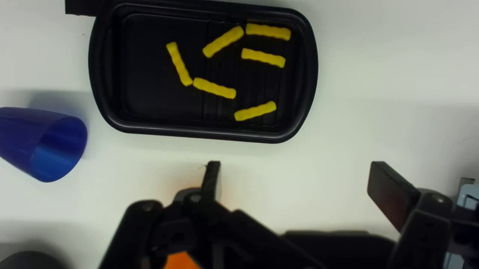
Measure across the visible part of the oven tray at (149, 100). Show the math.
True size: about 26.2 cm
Edges: (88, 60), (317, 77)
Apparent size = sqrt((317 - 88)^2 + (77 - 60)^2) = 230 px
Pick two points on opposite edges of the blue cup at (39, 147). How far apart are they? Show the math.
True size: about 7.4 cm
Edges: (35, 178), (45, 110)
Apparent size = sqrt((45 - 35)^2 + (178 - 110)^2) = 69 px
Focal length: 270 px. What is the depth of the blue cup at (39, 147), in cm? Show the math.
Depth = focal length * true size / apparent size = 270 * 7.4 / 69 = 29.0 cm
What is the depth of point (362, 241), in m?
0.093
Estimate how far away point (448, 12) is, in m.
0.339
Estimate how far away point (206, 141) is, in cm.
35.7
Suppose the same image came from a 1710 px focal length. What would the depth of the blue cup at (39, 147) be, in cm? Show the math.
Depth = focal length * true size / apparent size = 1710 * 7.4 / 69 = 183.4 cm
